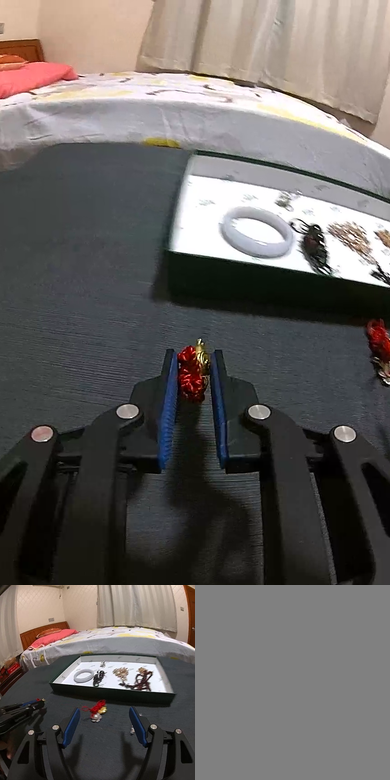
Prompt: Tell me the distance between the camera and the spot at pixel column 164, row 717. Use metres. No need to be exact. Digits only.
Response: 0.14

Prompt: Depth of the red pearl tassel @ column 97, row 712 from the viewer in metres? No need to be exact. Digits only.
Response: 0.18

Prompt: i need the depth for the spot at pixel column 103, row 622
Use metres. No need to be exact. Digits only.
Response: 1.62

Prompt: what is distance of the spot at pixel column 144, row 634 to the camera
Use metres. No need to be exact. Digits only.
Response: 0.55

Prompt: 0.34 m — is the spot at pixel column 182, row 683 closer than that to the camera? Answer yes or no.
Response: Yes.

